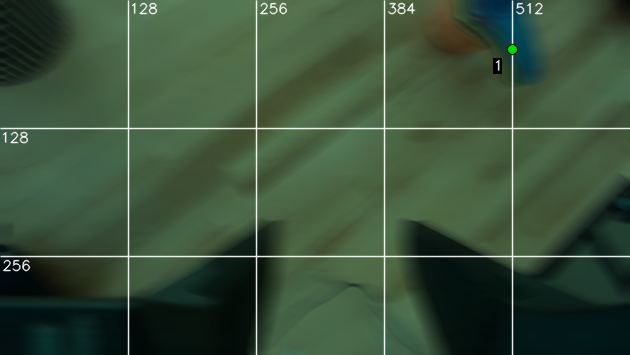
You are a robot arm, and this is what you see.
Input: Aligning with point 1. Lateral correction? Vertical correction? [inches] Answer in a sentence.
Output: Jog 8.3 inches to the right and 2.8 inches up.
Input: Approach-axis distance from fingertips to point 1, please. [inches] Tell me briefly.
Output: 11.5 inches along the approach axis.
